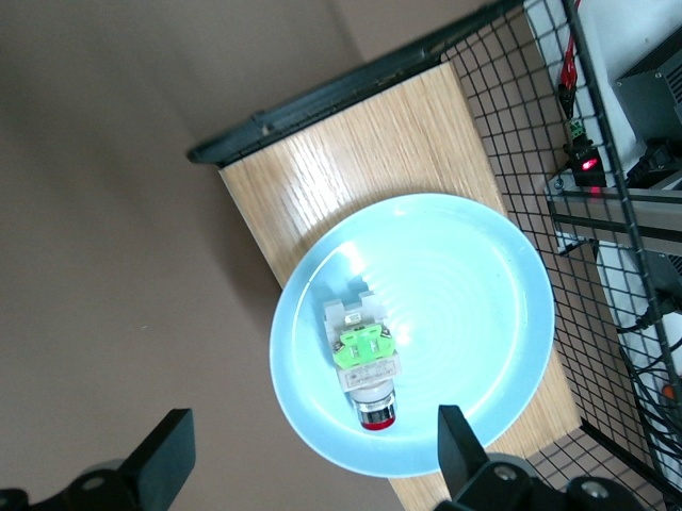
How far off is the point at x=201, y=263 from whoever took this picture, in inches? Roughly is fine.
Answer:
16 inches
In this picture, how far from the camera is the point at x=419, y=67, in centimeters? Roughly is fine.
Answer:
25 centimeters
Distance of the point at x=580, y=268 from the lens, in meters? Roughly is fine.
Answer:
0.48 meters
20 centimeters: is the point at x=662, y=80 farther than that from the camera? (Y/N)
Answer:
Y
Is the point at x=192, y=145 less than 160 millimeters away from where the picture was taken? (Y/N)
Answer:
N
